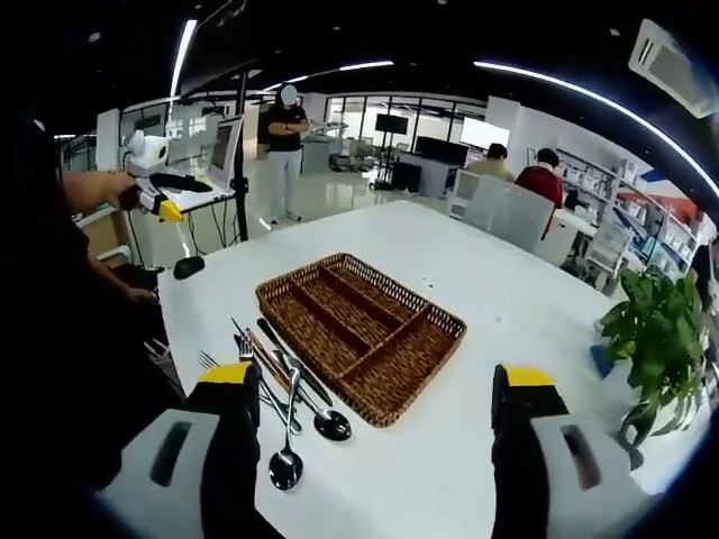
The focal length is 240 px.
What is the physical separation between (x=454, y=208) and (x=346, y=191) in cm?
254.3

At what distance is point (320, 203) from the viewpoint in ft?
11.60

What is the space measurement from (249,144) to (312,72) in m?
2.68

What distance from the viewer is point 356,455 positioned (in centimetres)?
24.4

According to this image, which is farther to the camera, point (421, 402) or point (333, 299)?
point (333, 299)

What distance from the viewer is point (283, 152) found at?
2200 millimetres

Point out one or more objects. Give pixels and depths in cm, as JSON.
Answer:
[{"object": "wicker tray", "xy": [360, 320], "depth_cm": 46.3}]

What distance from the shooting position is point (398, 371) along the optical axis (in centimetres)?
37.3

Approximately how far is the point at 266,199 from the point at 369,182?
2364mm

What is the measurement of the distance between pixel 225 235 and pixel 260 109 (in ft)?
16.93

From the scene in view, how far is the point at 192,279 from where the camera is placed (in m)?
0.48

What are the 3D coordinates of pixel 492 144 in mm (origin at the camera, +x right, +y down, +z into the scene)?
(1299, -1290, 2109)

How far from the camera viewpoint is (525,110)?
3.80 m

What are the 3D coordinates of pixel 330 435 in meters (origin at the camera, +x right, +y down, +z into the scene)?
(-0.057, 0.231, 0.252)

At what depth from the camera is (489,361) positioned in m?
0.41

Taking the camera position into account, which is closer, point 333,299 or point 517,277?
point 333,299

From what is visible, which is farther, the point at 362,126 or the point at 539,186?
the point at 362,126

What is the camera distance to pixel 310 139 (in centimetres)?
473.8
